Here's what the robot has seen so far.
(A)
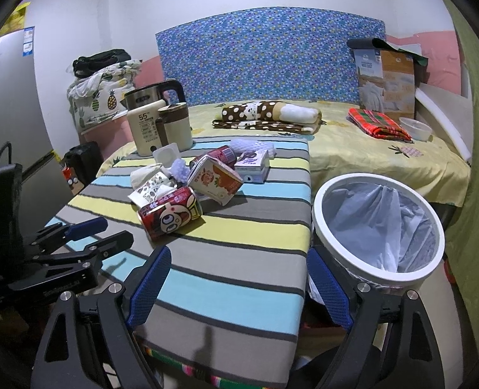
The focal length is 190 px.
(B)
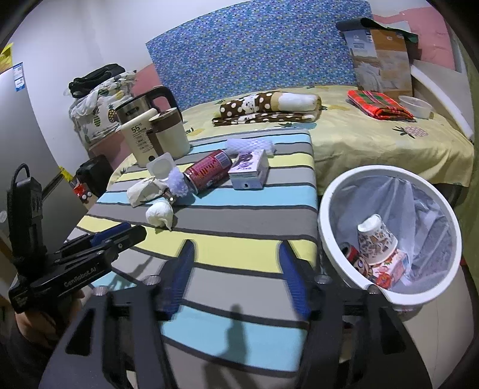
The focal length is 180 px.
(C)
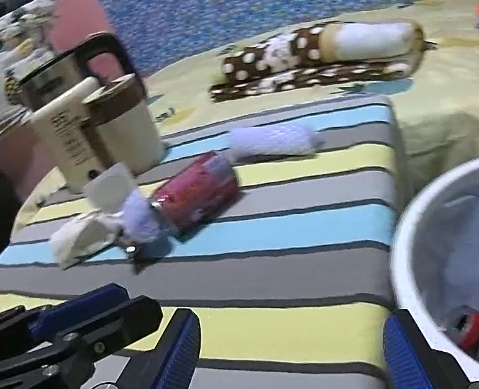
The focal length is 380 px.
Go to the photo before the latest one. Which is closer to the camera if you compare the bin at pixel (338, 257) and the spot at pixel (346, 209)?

The bin at pixel (338, 257).

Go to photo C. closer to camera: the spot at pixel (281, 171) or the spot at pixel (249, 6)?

It looks like the spot at pixel (281, 171) is nearer.

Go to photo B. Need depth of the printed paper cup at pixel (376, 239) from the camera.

The printed paper cup at pixel (376, 239) sits about 0.239 m away.

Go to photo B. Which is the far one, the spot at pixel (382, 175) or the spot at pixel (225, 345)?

It would be the spot at pixel (382, 175).

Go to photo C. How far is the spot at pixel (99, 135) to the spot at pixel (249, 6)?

Roughly 1.188 m.

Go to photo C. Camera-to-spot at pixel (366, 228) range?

About 0.285 m from the camera.

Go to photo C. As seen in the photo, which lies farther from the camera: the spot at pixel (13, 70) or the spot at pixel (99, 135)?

I'd go with the spot at pixel (13, 70).

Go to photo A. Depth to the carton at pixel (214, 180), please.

I'd estimate 0.282 m.

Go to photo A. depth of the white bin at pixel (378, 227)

The camera is 0.327 m from the white bin at pixel (378, 227).

